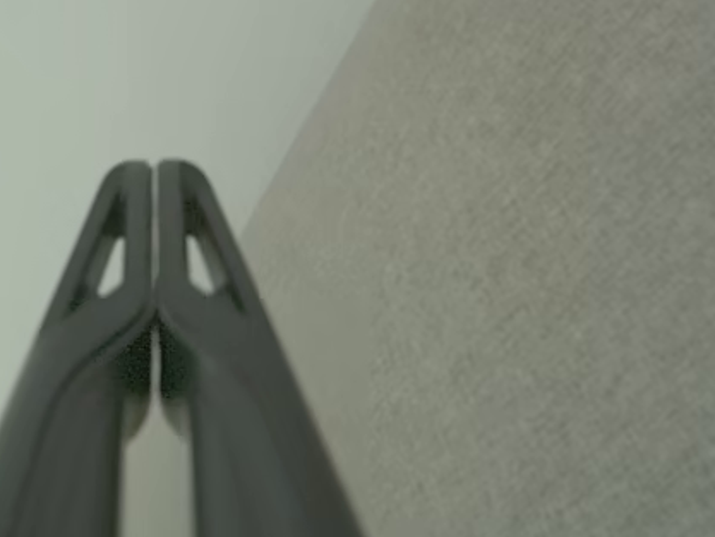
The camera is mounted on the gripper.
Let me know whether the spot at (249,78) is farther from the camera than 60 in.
No

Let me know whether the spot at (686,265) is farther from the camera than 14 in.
No

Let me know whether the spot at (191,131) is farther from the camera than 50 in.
No

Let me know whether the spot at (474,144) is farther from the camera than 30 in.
No

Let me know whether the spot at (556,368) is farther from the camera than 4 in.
Yes

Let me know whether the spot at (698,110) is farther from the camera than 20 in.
No

